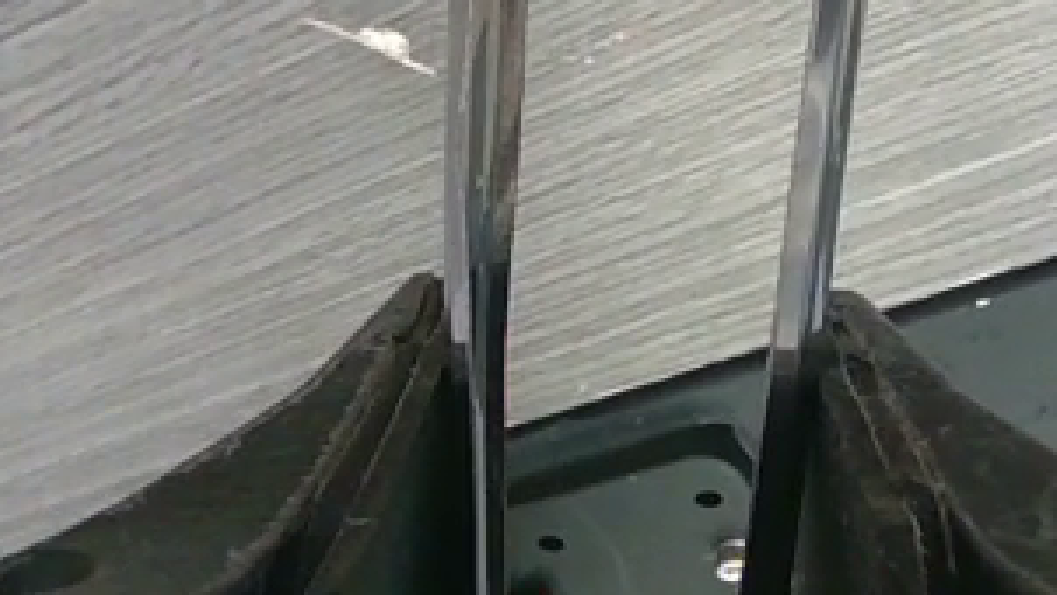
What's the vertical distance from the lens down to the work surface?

7.6 in

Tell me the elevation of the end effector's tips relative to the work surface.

3.5 in

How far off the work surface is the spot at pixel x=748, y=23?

0.0 in

